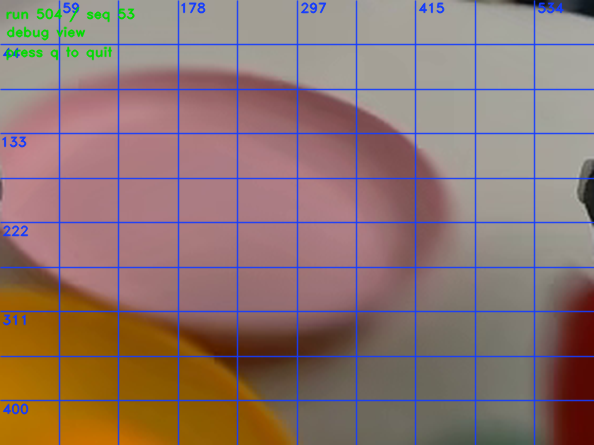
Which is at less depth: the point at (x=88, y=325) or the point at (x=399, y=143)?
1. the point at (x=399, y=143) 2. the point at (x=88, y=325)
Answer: 2
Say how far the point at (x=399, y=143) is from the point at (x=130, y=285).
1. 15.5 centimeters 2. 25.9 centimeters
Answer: 1
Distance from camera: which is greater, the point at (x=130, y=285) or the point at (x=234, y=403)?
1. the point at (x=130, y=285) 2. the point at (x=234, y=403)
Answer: 1
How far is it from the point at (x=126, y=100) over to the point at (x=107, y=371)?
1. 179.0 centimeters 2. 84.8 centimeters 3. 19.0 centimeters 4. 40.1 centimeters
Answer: 3
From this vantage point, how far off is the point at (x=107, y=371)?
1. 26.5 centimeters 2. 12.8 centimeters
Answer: 1
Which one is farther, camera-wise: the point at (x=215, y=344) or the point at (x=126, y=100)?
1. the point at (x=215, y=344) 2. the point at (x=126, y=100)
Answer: 2
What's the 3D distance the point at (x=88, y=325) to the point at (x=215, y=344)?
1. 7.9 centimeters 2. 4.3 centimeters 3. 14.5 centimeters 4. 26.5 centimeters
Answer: 2
